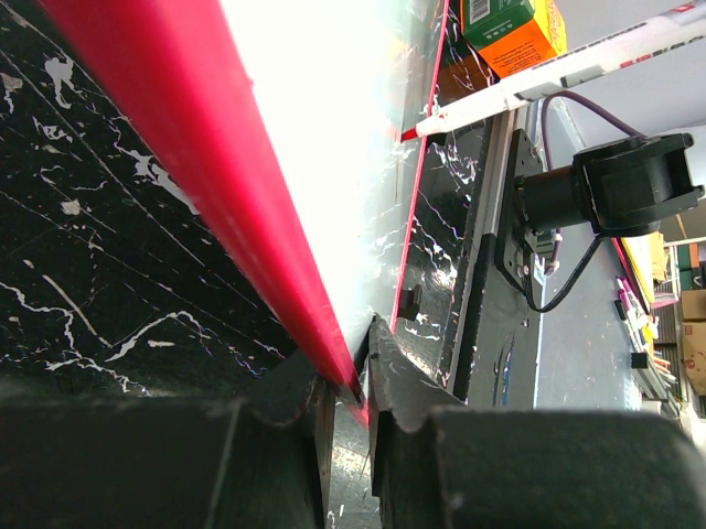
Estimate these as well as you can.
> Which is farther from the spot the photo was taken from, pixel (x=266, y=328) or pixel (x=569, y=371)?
Pixel (x=569, y=371)
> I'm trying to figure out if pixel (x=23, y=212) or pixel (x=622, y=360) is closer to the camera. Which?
Pixel (x=23, y=212)
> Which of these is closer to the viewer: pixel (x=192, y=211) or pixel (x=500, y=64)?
Pixel (x=192, y=211)
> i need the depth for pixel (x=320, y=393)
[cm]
Approximately 9.2 cm
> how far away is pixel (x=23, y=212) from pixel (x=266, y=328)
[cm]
Approximately 11.4 cm
